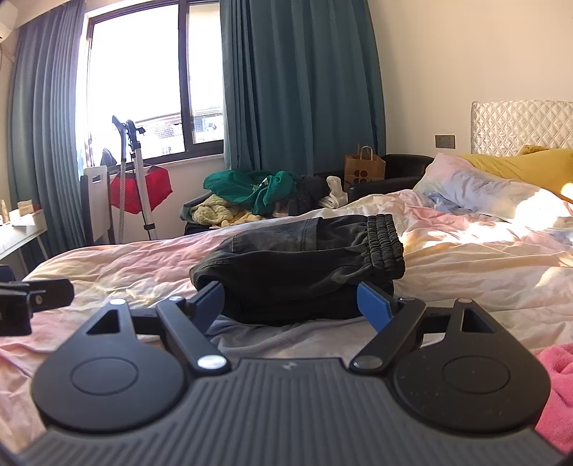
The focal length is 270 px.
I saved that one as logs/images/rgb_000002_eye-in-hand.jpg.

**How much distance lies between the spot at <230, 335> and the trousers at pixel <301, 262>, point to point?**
About 15.1 cm apart.

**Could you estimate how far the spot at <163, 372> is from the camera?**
The depth is 4.9 cm.

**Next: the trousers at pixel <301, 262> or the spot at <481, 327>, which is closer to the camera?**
Closer: the spot at <481, 327>

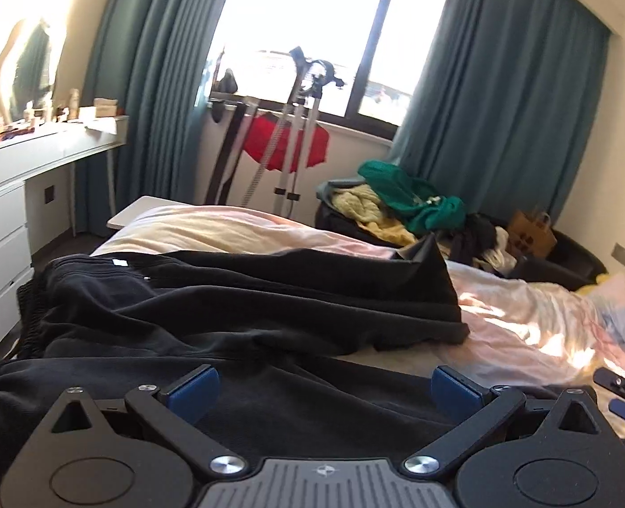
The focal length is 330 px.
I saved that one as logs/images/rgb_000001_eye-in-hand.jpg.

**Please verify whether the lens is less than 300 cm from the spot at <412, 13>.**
yes

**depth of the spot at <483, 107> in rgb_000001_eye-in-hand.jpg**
157.9 cm, roughly.

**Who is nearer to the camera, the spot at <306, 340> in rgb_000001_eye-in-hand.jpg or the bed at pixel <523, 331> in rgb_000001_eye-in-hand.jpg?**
Looks like the spot at <306, 340> in rgb_000001_eye-in-hand.jpg.

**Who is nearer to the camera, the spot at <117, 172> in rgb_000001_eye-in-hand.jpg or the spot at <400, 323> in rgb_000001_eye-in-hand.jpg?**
The spot at <400, 323> in rgb_000001_eye-in-hand.jpg, I think.

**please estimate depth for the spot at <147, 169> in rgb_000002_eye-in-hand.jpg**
139.6 cm, roughly.

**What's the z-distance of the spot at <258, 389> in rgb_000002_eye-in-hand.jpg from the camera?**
Estimated at 4.8 cm.

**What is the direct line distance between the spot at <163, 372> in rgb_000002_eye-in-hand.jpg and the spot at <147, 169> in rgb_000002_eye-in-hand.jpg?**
approx 161.6 cm

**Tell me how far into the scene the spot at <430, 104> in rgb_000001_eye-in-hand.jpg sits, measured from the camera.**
It's 157.2 cm away.

